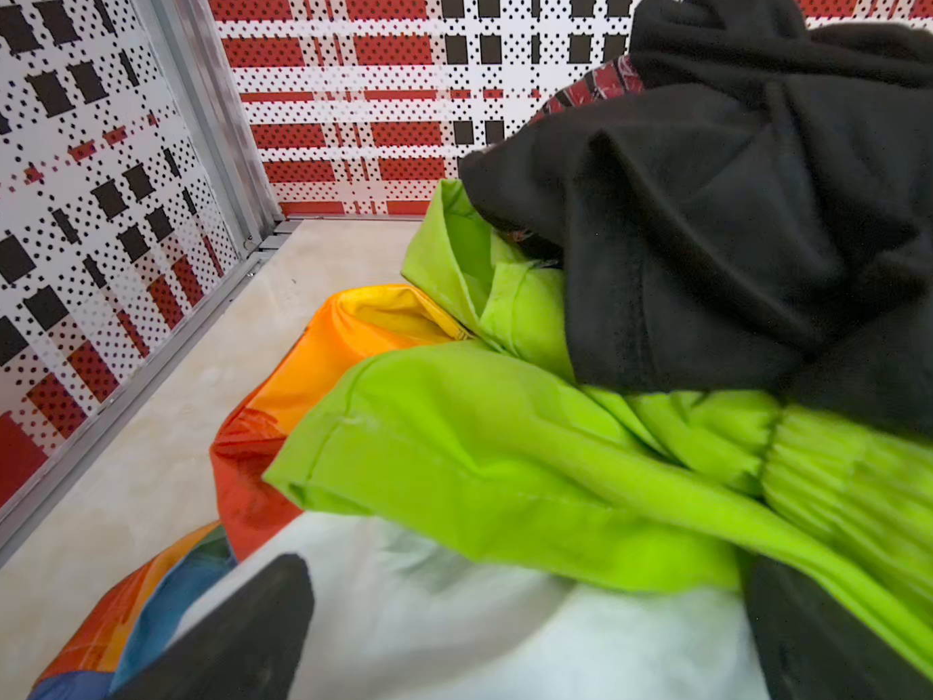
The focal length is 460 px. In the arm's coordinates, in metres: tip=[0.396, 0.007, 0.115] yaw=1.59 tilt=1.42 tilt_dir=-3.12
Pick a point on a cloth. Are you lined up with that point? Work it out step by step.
Cloth: at (547, 638)
Where the gripper would land if lowered straight down: (520, 584)
Gap right in the picture ~ 0.005 m
Gap up in the picture ~ -0.012 m
Picture right, in the arm's axes = (cos(yaw), sin(yaw)) = (cos(1.59), sin(1.59)) = (-0.019, 1.000)
Picture up, in the arm's axes = (-sin(yaw), cos(yaw)) = (-1.000, -0.019)
Move = gap right * picture right + gap up * picture up = 0.005 * (-0.019, 1.000) + (-0.012) * (-1.000, -0.019) = (0.012, 0.005) m
Target = tip + move = (0.396, 0.007) + (0.012, 0.005) = (0.408, 0.012) m
Length of the move = sqrt(0.012**2 + 0.005**2) = 0.013 m
Lined up (within 0.02 m)? 0.013 < 0.02, so yes
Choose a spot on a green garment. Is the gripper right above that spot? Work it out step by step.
Green garment: at (597, 486)
Where the gripper would land if lowered straight down: (520, 584)
Gap right in the picture ~ 0.016 m
Gap up in the picture ~ 0.012 m
Picture right, in the arm's axes = (cos(yaw), sin(yaw)) = (cos(1.59), sin(1.59)) = (-0.019, 1.000)
Picture up, in the arm's axes = (-sin(yaw), cos(yaw)) = (-1.000, -0.019)
Move = gap right * picture right + gap up * picture up = 0.016 * (-0.019, 1.000) + 0.012 * (-1.000, -0.019) = (-0.012, 0.016) m
Target = tip + move = (0.396, 0.007) + (-0.012, 0.016) = (0.384, 0.023) m
Length of the move = sqrt((-0.012)**2 + 0.016**2) = 0.02000 m
Lined up (within 0.02 m)? 0.02000 >= 0.02, so no
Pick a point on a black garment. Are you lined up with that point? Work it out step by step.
Black garment: at (864, 223)
Where the gripper would land if lowered straight down: (520, 584)
Gap right in the picture ~ 0.073 m
Gap up in the picture ~ 0.040 m
Picture right, in the arm's axes = (cos(yaw), sin(yaw)) = (cos(1.59), sin(1.59)) = (-0.019, 1.000)
Picture up, in the arm's axes = (-sin(yaw), cos(yaw)) = (-1.000, -0.019)
Move = gap right * picture right + gap up * picture up = 0.073 * (-0.019, 1.000) + 0.040 * (-1.000, -0.019) = (-0.041, 0.072) m
Target = tip + move = (0.396, 0.007) + (-0.041, 0.072) = (0.355, 0.079) m
Length of the move = sqrt((-0.041)**2 + 0.072**2) = 0.083 m
Lined up (within 0.02 m)? 0.083 >= 0.02, so no
